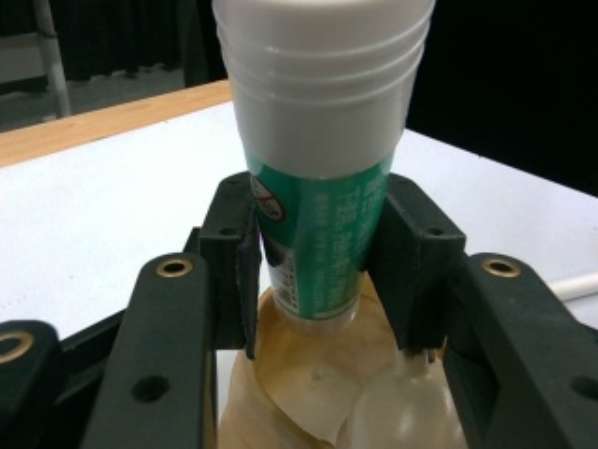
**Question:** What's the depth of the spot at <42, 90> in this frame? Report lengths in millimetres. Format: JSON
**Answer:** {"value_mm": 1935}

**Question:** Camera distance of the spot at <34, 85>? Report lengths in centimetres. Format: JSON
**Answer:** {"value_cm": 189.7}

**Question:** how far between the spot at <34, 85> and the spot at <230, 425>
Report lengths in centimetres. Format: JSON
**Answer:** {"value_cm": 230.6}

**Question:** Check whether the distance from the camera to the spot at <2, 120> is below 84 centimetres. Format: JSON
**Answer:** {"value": false}

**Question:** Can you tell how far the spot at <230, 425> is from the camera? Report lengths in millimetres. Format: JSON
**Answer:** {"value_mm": 103}

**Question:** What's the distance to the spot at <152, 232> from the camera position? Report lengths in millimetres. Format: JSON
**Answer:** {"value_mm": 257}

